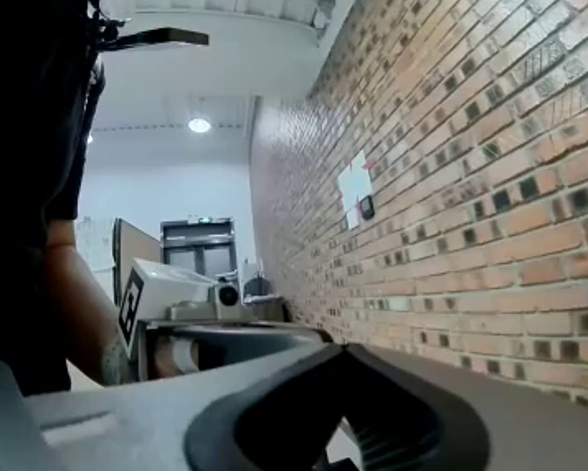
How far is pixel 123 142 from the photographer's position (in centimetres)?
522.9

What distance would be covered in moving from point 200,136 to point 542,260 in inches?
251.27

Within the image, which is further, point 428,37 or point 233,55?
point 233,55

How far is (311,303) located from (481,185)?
170.7 cm

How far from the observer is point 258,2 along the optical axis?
3.952ft

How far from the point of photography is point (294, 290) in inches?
100.44

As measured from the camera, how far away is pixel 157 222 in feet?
18.14

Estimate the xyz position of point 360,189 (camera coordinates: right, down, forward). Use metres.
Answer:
(0.309, -0.217, 1.121)

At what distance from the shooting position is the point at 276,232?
318.6cm

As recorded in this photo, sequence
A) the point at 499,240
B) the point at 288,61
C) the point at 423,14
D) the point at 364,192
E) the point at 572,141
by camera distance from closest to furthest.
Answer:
the point at 572,141, the point at 499,240, the point at 423,14, the point at 364,192, the point at 288,61

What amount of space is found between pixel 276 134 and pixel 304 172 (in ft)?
3.92

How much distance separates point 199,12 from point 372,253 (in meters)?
1.79

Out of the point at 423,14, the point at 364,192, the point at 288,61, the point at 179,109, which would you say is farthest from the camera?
the point at 179,109

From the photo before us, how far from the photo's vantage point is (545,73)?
29.5cm

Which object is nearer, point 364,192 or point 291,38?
point 364,192

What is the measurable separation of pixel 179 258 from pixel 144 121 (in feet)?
10.26

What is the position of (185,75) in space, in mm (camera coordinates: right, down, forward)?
(-749, -1028, 1450)

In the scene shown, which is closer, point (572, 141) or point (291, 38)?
point (572, 141)

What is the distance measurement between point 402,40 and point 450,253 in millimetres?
792

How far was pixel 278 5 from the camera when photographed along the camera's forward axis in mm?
1224

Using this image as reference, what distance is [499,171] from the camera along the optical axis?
1.500ft

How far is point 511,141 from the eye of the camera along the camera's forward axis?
1.355 ft

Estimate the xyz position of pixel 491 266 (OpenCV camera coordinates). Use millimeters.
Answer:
(491, 86, 505)
